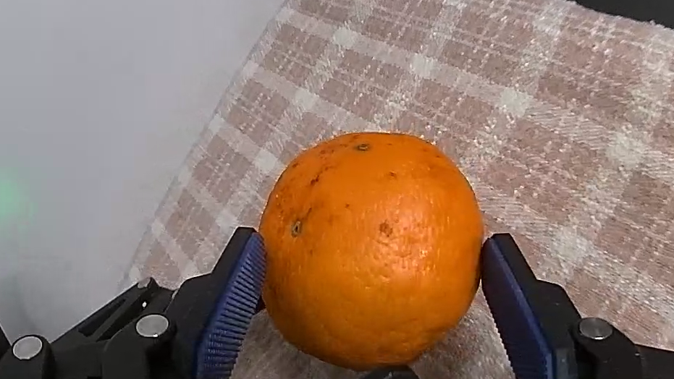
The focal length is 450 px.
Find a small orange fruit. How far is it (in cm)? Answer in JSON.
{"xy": [371, 223], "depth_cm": 10.4}
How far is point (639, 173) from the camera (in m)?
0.13
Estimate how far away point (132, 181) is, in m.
0.25
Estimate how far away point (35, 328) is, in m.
0.23
